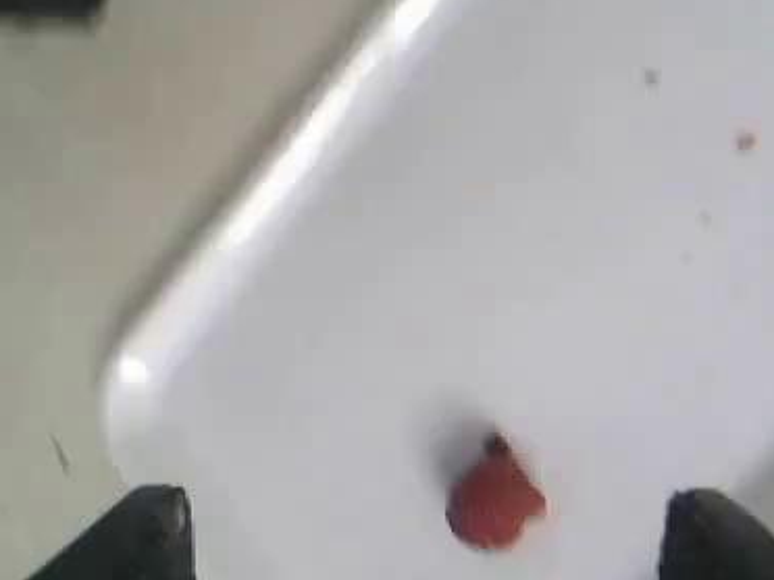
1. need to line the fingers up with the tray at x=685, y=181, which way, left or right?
Right.
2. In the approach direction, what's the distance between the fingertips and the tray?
15.7 cm.
